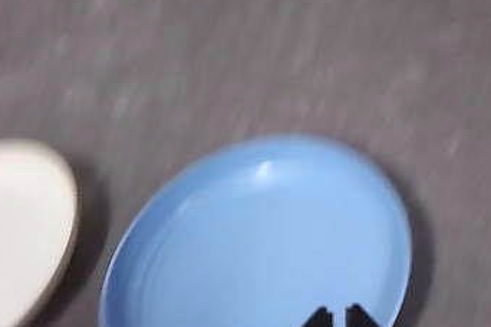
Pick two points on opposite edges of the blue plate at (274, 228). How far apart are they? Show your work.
Real size ≈ 19.9 cm
Edge pixels: (100, 319), (409, 235)
Size in the image = √((409 − 100)² + (319 − 235)²) = 320 px
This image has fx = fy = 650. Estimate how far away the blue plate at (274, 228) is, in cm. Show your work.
Depth = focal length × real size ÷ size in the image = 650 × 19.9 ÷ 320 = 40.4 cm
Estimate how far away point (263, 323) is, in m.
0.396
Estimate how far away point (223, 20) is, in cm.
59.5
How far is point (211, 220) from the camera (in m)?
0.452
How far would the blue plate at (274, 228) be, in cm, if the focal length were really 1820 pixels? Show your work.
Depth = focal length × real size ÷ size in the image = 1820 × 19.9 ÷ 320 = 113.2 cm
